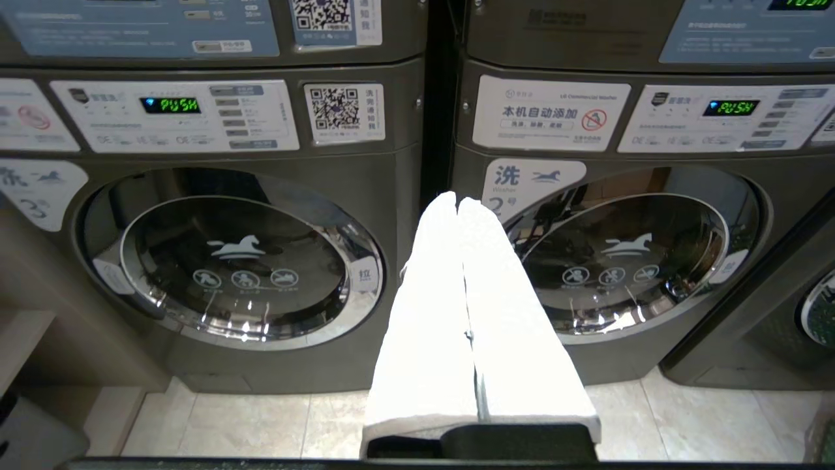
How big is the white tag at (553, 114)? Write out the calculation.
Real size ≈ 19.0 cm
Edges: (476, 110), (618, 119)
Size in pixels = √((618 − 476)² + (119 − 110)²) = 142 px
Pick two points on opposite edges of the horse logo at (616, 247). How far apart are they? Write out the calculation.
Real size ≈ 8.3 cm
Edges: (601, 250), (645, 244)
Size in pixels = √((645 − 601)² + (250 − 244)²) = 44 px
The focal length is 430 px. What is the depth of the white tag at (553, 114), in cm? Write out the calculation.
Distance from the camera = focal length × real size ÷ size in pixels = 430 × 19.0 ÷ 142 = 57.5 cm
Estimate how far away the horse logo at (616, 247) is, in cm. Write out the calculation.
Distance from the camera = focal length × real size ÷ size in pixels = 430 × 8.3 ÷ 44 = 81.1 cm
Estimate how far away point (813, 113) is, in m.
0.579
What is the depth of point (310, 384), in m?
1.175
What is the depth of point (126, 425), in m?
1.136
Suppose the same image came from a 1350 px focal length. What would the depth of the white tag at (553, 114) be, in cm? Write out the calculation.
Distance from the camera = focal length × real size ÷ size in pixels = 1350 × 19.0 ÷ 142 = 180.6 cm
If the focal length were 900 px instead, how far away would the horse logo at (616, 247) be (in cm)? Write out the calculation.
Distance from the camera = focal length × real size ÷ size in pixels = 900 × 8.3 ÷ 44 = 169.8 cm
